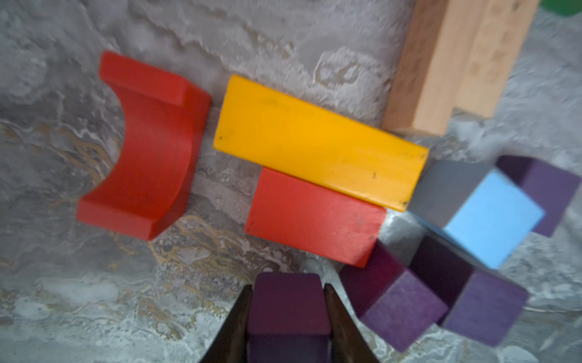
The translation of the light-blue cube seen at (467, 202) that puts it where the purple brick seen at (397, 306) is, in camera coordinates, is 0.024 metres left, 0.042 metres down and 0.006 metres forward.
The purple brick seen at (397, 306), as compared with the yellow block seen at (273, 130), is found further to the right in the image.
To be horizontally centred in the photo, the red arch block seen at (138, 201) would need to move right.
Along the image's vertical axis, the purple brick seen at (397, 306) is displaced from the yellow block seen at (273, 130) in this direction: down.
